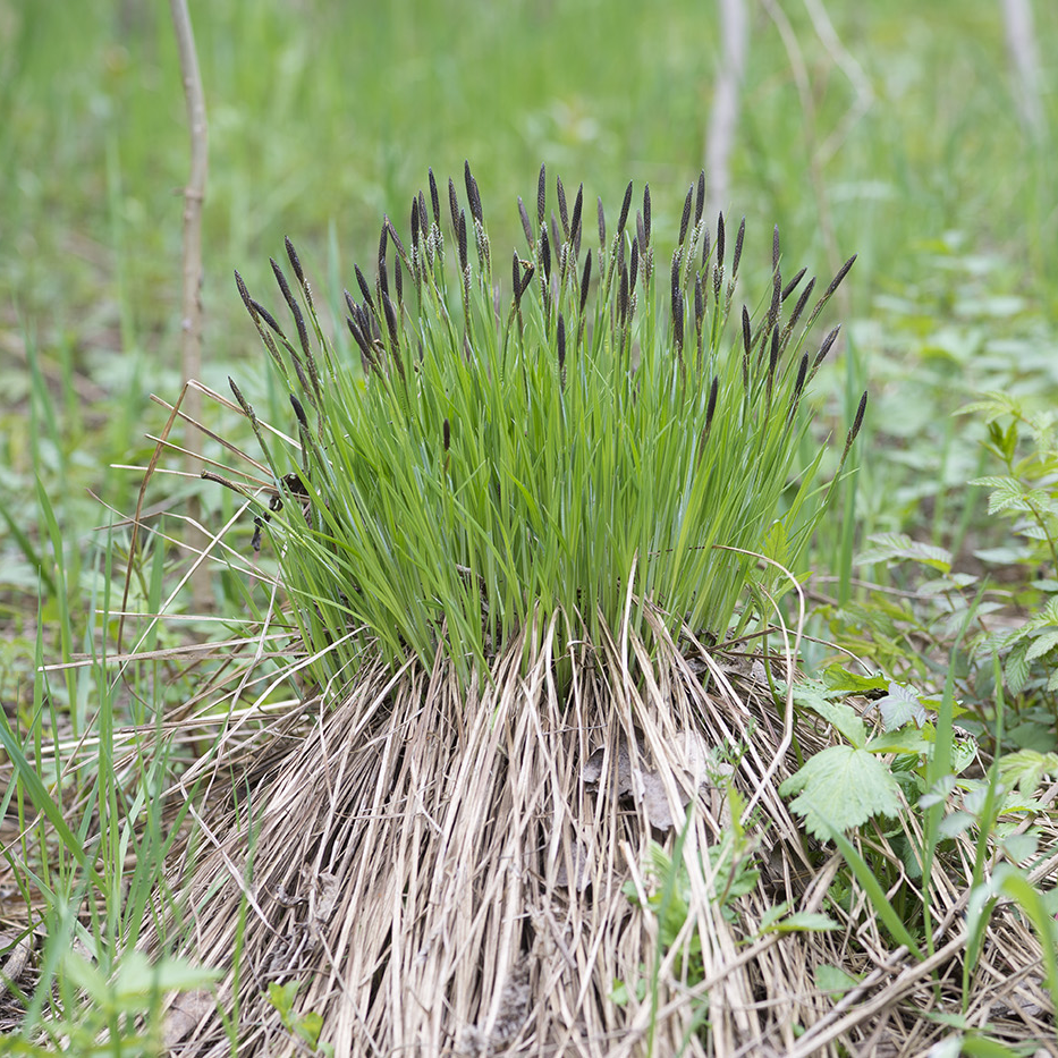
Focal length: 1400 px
| depth to the clump of green shoots | 69 centimetres. |
| line length the serrated green leaf seen at (840, 789) to the dry grass thatch seen at (509, 864) | 16 centimetres. |
| the dark flower spike seen at (301, 333)–the clump of green shoots seen at (538, 432) distance | 13 centimetres. |
| depth of the dry grass thatch | 65 centimetres. |
| the dark flower spike seen at (301, 333) camera depth | 69 centimetres. |
| pixel (350, 758) depth (from camera) | 71 centimetres. |
| the serrated green leaf seen at (840, 789) camera distance | 64 centimetres. |
